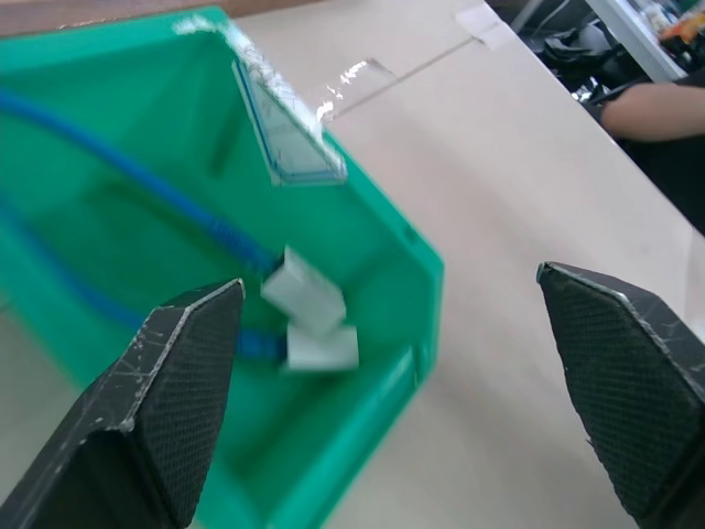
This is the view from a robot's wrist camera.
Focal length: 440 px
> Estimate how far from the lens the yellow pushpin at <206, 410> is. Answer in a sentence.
I can't spot any yellow pushpin.
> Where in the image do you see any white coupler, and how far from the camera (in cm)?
<303, 288>, 19.0 centimeters
